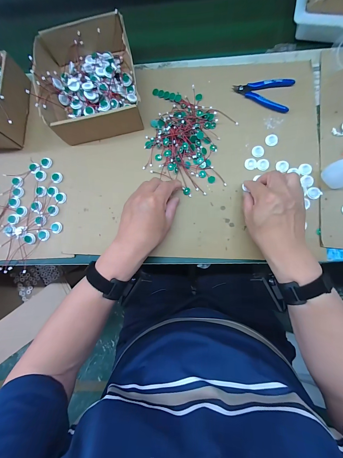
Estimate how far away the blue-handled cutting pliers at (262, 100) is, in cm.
41.3
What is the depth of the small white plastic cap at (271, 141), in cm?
39.8
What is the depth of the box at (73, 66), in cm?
41.0
